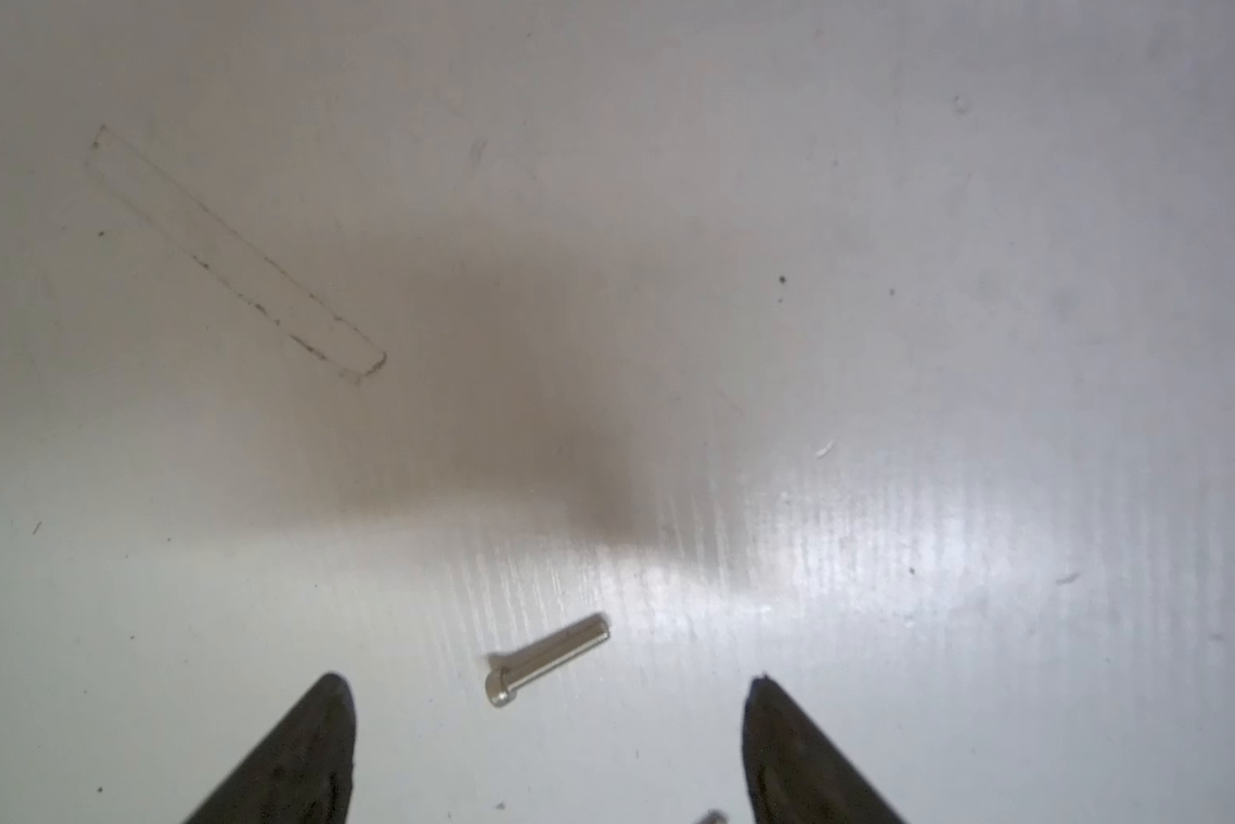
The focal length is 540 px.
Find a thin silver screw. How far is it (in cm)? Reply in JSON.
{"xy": [587, 634], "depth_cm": 13.8}
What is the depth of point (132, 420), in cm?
15.0
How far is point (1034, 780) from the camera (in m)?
0.126
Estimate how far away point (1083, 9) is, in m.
0.098
